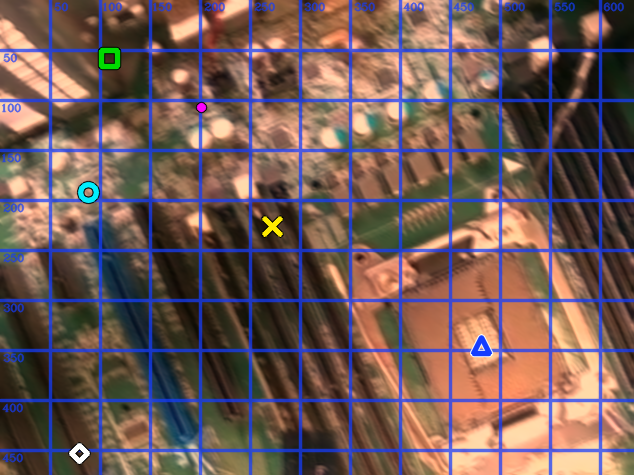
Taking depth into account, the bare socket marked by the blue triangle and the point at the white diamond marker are 15.8 cm apart.
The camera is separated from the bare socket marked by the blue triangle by 22.5 cm.
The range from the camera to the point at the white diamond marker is 20.8 cm.
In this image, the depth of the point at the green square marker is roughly 22.3 cm.
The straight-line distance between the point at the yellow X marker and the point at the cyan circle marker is 7.5 cm.
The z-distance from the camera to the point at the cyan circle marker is 22.6 cm.
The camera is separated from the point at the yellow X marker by 22.5 cm.
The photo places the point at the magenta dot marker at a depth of 23.0 cm.
